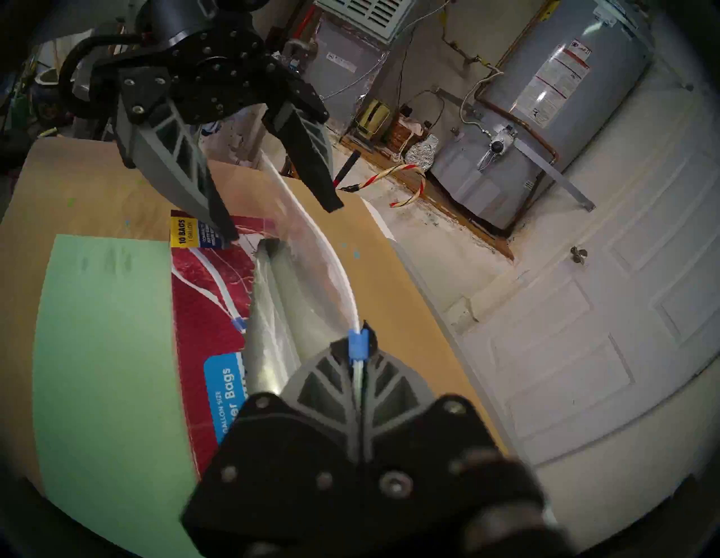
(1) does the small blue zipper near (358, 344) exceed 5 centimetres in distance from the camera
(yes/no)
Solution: Yes
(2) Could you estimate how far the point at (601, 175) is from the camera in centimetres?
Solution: Approx. 113.1 centimetres
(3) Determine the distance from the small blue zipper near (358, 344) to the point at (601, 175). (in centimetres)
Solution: Approx. 165.8 centimetres
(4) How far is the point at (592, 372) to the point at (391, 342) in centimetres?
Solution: Approx. 99.0 centimetres
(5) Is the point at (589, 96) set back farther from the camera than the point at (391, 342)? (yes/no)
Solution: Yes
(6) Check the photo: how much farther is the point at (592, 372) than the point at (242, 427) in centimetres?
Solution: Approx. 76.2 centimetres
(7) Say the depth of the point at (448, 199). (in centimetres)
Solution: Approx. 145.1 centimetres
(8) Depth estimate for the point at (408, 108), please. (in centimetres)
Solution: Approx. 150.1 centimetres
